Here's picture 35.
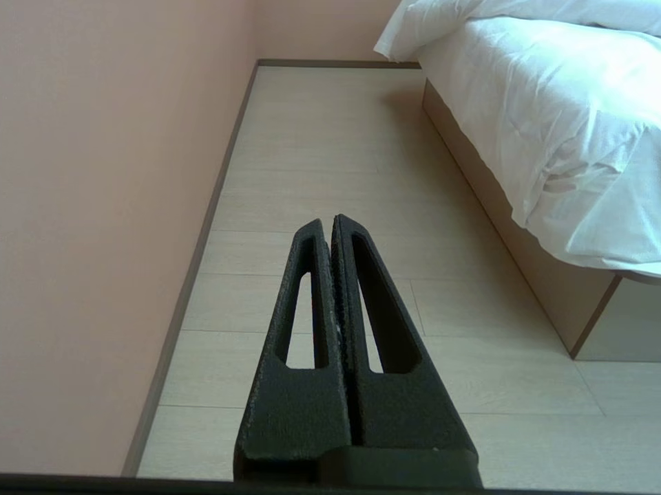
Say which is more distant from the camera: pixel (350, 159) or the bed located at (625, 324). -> Pixel (350, 159).
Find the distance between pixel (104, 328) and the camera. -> ~0.610 m.
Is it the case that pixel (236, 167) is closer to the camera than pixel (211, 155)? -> No.
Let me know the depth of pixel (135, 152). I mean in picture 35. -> ~0.722 m.
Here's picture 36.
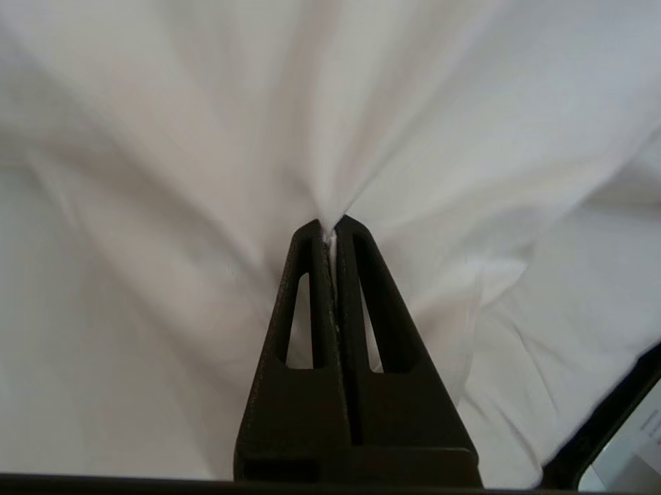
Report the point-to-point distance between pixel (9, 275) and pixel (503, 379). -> ~0.256 m.
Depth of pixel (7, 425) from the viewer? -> ~0.200 m.
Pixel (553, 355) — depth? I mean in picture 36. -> ~0.227 m.
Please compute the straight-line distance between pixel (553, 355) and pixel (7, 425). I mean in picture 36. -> ~0.267 m.
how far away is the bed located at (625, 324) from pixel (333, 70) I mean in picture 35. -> ~2.178 m.
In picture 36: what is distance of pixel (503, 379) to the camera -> ~0.220 m.
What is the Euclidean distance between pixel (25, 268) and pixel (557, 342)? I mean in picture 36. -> ~0.272 m.
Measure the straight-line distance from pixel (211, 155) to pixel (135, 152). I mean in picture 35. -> ~0.640 m.
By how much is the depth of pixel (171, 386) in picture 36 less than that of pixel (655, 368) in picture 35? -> 0.797 m.
